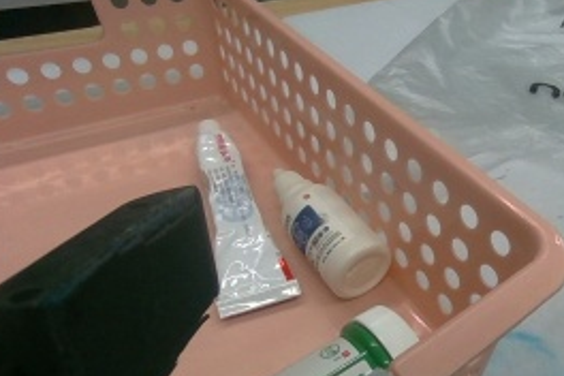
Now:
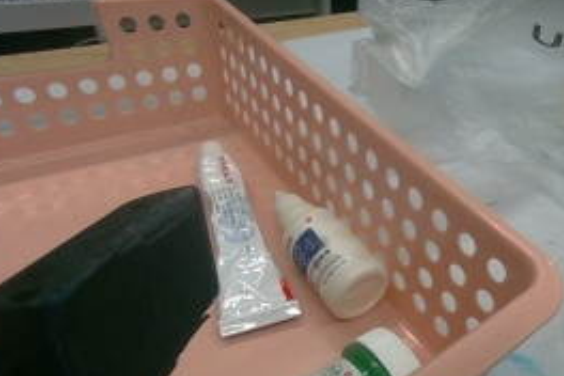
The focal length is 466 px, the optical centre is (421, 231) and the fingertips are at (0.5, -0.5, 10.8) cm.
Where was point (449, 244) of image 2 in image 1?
[451, 217]
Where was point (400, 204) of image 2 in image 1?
[400, 176]
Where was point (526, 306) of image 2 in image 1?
[529, 280]
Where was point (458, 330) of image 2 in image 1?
[461, 306]
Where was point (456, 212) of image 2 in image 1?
[456, 183]
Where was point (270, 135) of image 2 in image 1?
[268, 112]
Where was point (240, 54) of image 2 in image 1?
[235, 28]
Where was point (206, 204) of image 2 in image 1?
[203, 184]
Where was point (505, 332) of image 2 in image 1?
[506, 307]
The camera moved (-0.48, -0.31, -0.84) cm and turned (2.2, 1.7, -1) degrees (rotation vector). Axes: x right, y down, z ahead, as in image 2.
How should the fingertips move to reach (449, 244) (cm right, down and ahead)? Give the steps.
Same point in image 1: (451, 217)
Lens distortion: small
Without the rotation = (451, 217) rotated by (-2.2, -1.7, 1) degrees = (437, 235)
Shift in x = 437 − 449 = -12 px
Pixels from centre = 437 − 421 = 16 px
Depth = (focal length × move right − pixels from centre × move ahead) ÷ shift = (466 × (-0.48) − 16 × (-0.84)) ÷ (-12) = (-223.68 − (-13.44)) ÷ (-12) = -210.24 ÷ (-12) = 17.5 cm
Right of the camera = (x − centre x) × depth ÷ focal length = (449 − 421) × 17.5 ÷ 466 = 1.1 cm
Down from the camera = (y − centre y) × depth ÷ focal length = (244 − 231) × 17.5 ÷ 466 = 0.5 cm
Offset = (right, down, depth) − fingertips = (1.1, 0.5, 17.5) − (0.5, -0.5, 10.8) = (0.6, 1.0, 6.7) cm
Between the fingers? no
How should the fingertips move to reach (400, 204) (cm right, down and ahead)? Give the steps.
Same point in image 1: (400, 176)
Lens distortion: small
Without the rotation = (400, 176) rotated by (-2.2, -1.7, 1) degrees = (387, 194)
Shift in x = 387 − 400 = -13 px
Pixels from centre = 387 − 421 = -34 px
Depth = (focal length × move right − pixels from centre × move ahead) ÷ shift = (466 × (-0.48) − (-34) × (-0.84)) ÷ (-13) = (-223.68 − 28.56) ÷ (-13) = -252.24 ÷ (-13) = 19.4 cm
Right of the camera = (x − centre x) × depth ÷ focal length = (400 − 421) × 19.4 ÷ 466 = -0.9 cm
Down from the camera = (y − centre y) × depth ÷ focal length = (204 − 231) × 19.4 ÷ 466 = -1.1 cm
Offset = (right, down, depth) − fingertips = (-0.9, -1.1, 19.4) − (0.5, -0.5, 10.8) = (-1.4, -0.6, 8.6) cm
Between the fingers? no
